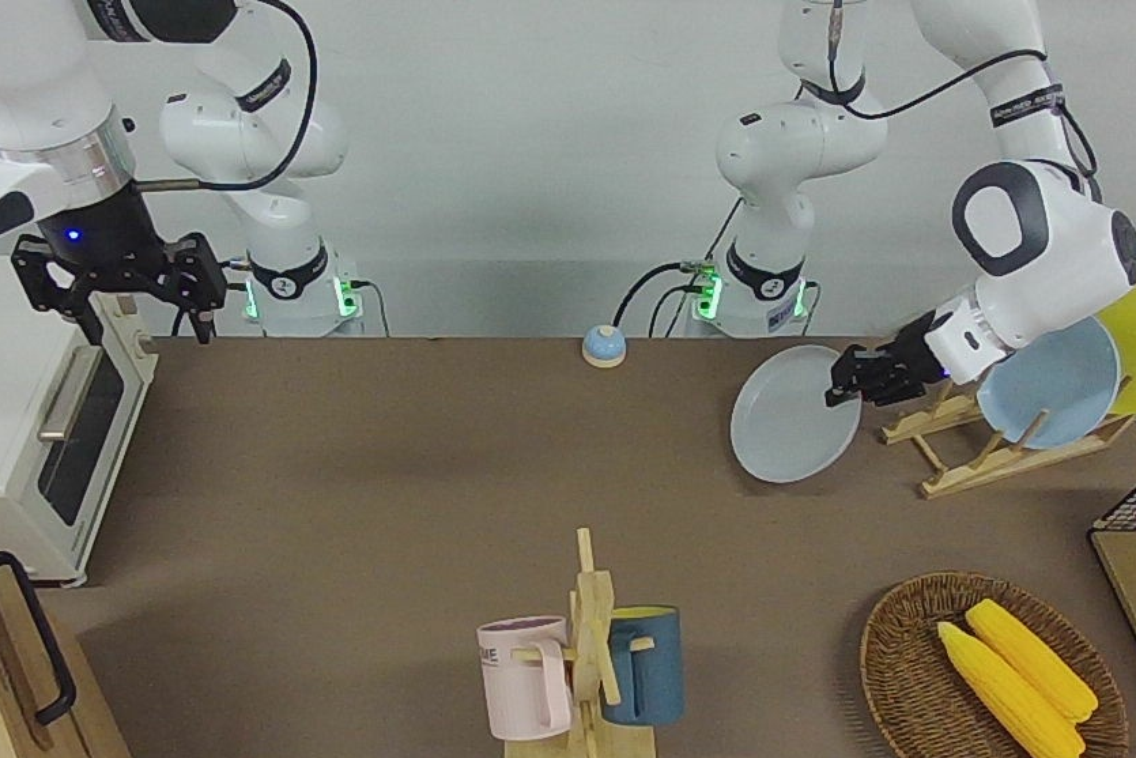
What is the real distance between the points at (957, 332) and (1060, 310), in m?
0.091
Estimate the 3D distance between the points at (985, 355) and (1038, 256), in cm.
10.7
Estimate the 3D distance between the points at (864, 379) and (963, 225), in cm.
21.2
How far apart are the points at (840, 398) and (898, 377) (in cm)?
7.3
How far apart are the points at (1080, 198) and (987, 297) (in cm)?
11.6
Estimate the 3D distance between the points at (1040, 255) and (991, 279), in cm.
5.2
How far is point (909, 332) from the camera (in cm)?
93.6
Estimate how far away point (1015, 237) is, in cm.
81.0
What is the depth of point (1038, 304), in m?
0.818
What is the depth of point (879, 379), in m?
0.978
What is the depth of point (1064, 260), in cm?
79.3
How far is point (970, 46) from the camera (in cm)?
85.1
